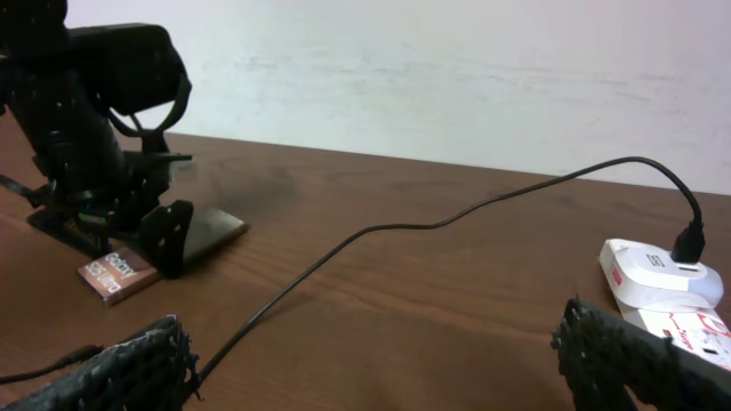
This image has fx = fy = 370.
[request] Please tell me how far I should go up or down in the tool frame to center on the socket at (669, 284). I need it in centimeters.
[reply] down: 10.2
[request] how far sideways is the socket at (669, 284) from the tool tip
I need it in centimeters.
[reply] right: 23.4
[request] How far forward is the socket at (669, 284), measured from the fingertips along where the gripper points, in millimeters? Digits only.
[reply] 160
